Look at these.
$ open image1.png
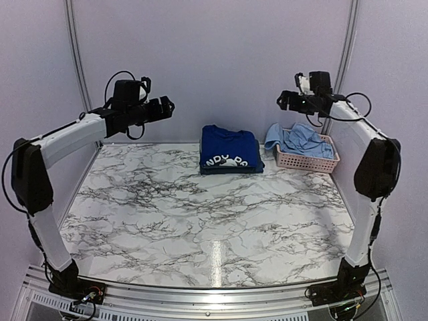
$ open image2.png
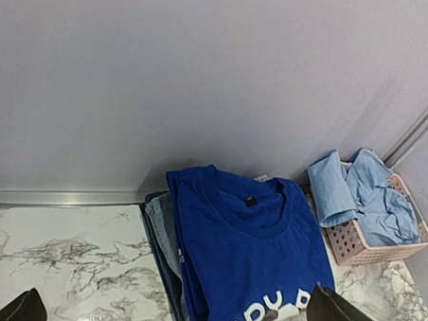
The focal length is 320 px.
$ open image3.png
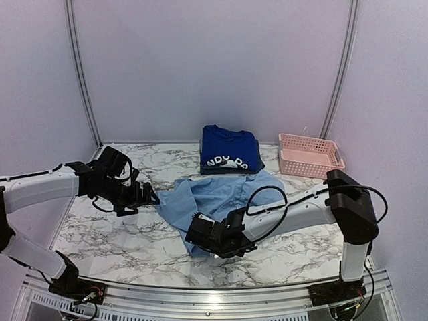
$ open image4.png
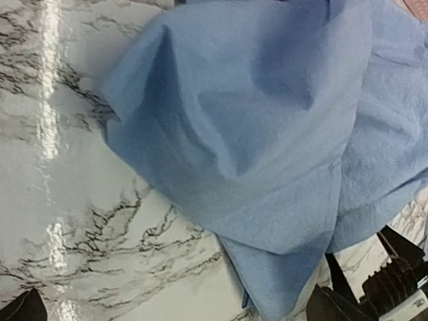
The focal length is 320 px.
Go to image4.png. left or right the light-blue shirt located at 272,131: right
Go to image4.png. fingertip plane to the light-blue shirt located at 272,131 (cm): 6.2
